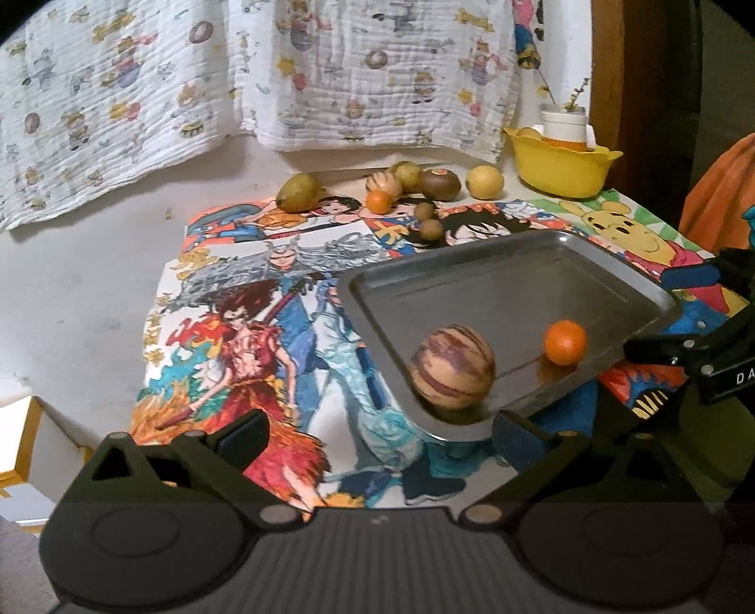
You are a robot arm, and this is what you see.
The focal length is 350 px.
<question>Can I get the width of the striped round fruit? Measure in cm. Just the number.</question>
<answer>4.9</answer>
<question>Can you estimate how far the colourful cartoon cloth @ x=246, y=340 is from the striped round fruit @ x=452, y=366? Measure in cm. Just the number.</question>
<answer>16.8</answer>
<question>Is it the pear or the metal tray that's farther from the camera?</question>
<answer>pear</answer>
<question>Let me know the depth of the small orange. Measure in cm. Just the number.</question>
<answer>21.5</answer>
